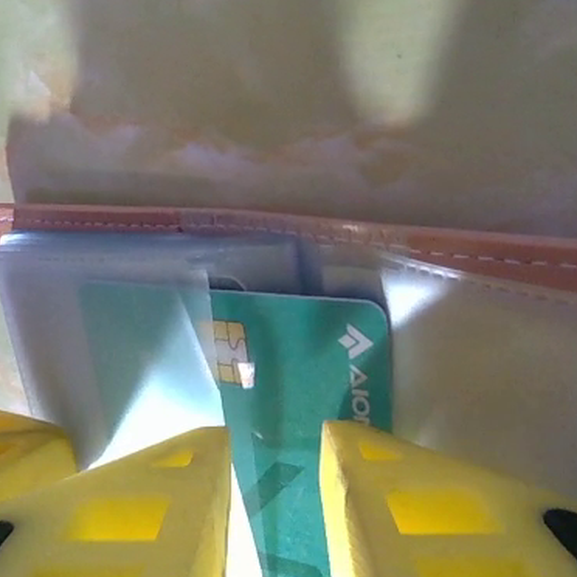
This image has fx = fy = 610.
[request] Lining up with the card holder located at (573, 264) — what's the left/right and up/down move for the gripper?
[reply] Go 1.4 inches to the right and 1.4 inches up.
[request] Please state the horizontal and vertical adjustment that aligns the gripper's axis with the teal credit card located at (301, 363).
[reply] The offset is 0.1 inches to the right and 0.5 inches up.
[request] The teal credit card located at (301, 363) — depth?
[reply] The teal credit card located at (301, 363) sits about 3.6 inches away.
